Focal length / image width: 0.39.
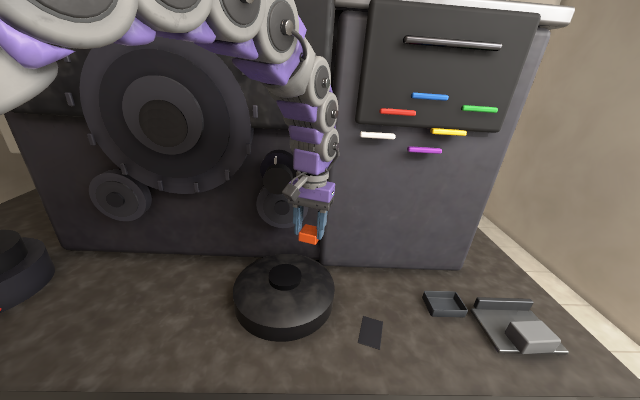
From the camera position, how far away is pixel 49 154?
722 millimetres

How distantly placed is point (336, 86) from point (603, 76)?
2043 mm

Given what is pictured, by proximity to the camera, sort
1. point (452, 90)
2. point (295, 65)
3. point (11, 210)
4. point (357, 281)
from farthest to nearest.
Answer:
point (11, 210), point (357, 281), point (452, 90), point (295, 65)

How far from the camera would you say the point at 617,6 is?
5.200 ft

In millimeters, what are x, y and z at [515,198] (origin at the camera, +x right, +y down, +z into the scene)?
(1686, -13, 2284)

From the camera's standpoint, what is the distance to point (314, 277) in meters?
0.747

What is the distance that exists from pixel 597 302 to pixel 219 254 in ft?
7.212

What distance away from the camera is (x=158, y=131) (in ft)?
2.086

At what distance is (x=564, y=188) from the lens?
185.5 centimetres

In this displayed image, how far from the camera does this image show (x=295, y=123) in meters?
0.492

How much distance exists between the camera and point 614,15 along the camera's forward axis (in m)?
1.598

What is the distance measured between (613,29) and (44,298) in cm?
295.9

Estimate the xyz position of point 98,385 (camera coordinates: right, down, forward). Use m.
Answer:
(-0.442, 0.370, 0.529)

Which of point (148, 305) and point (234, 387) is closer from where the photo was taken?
point (234, 387)

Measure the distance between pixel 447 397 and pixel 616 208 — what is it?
1.807m

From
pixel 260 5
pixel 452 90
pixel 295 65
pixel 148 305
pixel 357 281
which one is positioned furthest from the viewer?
pixel 357 281

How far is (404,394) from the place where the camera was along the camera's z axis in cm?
55.2

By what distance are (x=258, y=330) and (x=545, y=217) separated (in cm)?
229.4

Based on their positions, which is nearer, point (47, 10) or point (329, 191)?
point (47, 10)

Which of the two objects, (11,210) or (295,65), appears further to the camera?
(11,210)

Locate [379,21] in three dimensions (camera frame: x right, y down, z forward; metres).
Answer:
(0.127, -0.382, 0.567)

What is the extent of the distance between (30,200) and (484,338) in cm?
179.5

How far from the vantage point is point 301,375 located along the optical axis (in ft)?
1.878
